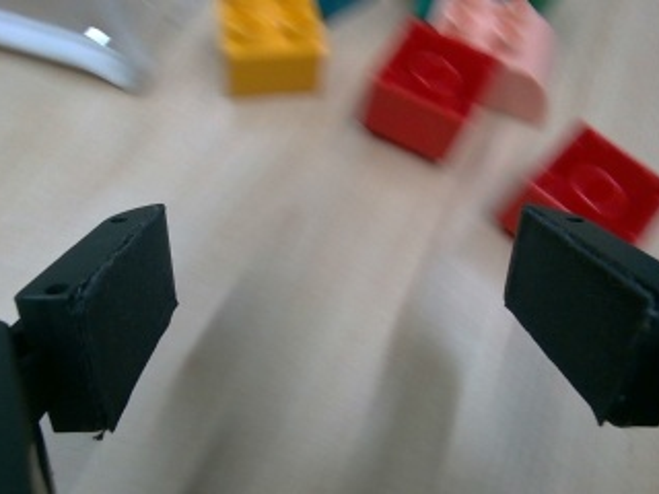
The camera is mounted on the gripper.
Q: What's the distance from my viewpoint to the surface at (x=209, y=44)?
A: 154 mm.
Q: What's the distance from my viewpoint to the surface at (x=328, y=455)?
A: 103 mm.
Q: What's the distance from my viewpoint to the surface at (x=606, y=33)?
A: 187 mm.
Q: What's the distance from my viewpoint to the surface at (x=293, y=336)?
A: 114 mm.
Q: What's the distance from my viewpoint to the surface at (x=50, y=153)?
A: 128 mm.
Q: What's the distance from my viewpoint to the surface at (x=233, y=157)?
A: 135 mm.
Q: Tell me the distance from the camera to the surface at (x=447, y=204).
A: Estimated at 137 mm.
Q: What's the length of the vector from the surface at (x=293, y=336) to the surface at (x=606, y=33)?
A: It comes to 181 mm.
